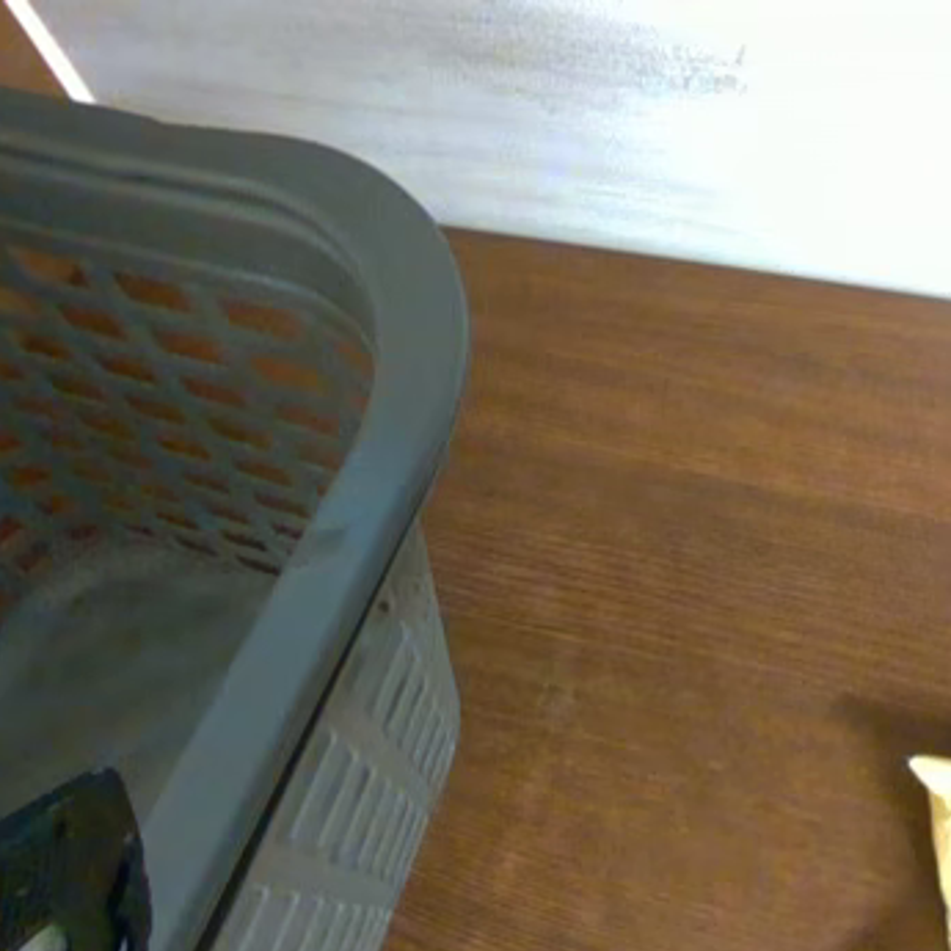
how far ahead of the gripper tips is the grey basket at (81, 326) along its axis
Estimated 20.8 centimeters.
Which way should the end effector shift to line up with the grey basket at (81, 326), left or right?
My answer: left.
